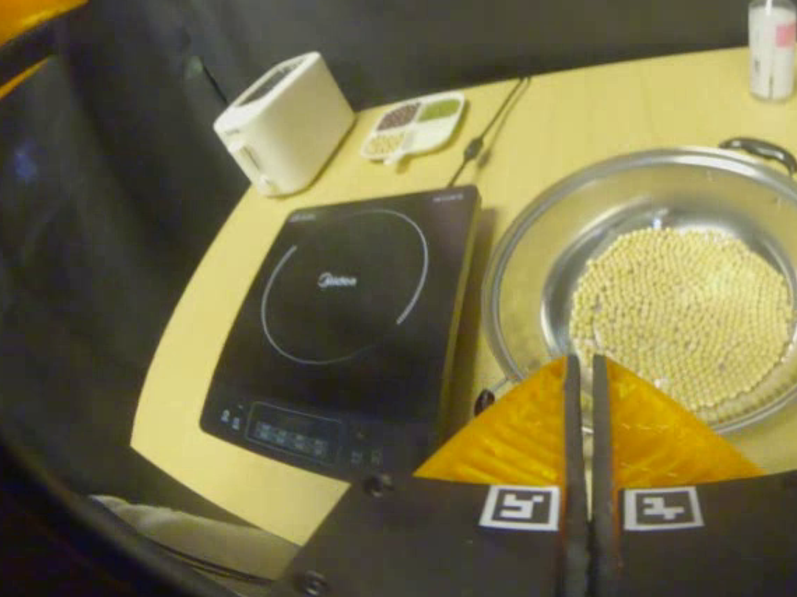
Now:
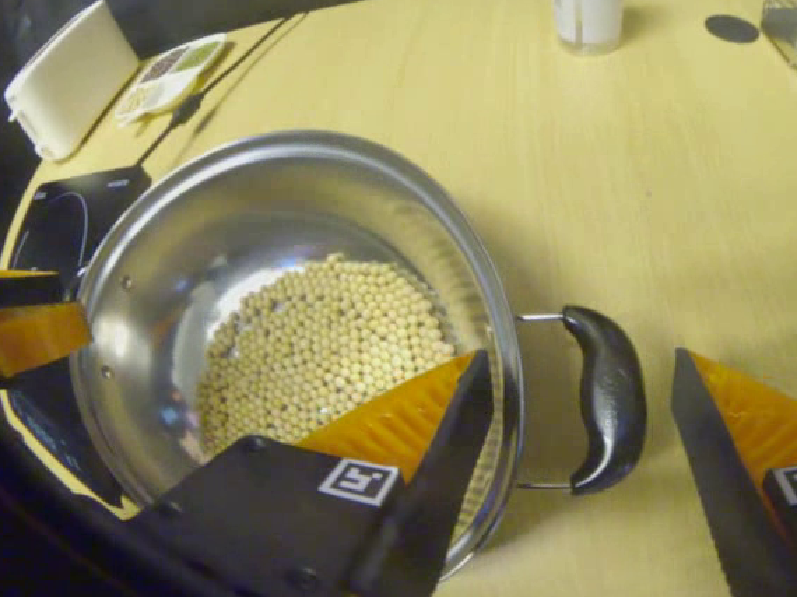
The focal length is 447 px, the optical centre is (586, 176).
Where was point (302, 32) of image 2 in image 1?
[540, 92]
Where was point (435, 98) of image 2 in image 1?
[690, 137]
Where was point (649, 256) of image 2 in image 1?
out of view
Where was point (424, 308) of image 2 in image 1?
[739, 252]
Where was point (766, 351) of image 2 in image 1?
out of view
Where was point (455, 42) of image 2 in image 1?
[683, 99]
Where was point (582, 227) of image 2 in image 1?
out of view
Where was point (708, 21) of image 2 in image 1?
out of view
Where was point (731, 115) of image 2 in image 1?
out of view
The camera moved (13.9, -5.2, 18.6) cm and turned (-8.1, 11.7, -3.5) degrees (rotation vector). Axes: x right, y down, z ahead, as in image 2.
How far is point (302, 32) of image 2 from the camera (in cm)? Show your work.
In image 1: (540, 92)
Lens distortion: too large to triangulate
Depth by eye ≈ 41.0 cm
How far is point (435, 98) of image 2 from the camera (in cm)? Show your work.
In image 1: (690, 137)
Lens distortion: too large to triangulate
Depth by eye ≈ 32.9 cm
